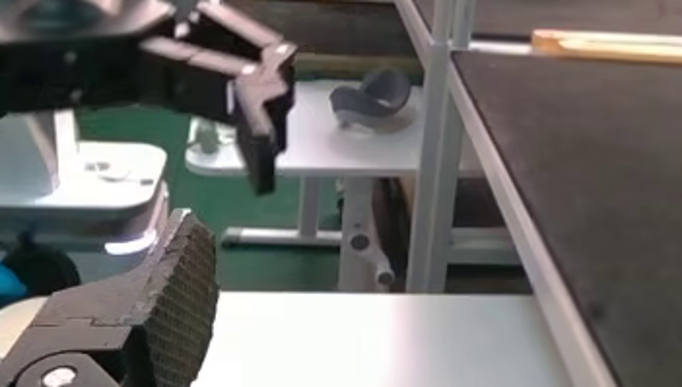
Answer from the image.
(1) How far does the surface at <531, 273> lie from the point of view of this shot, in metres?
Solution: about 0.686 metres
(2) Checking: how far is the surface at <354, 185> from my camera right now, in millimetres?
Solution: about 1570 millimetres
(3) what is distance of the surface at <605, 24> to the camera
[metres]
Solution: about 1.297 metres
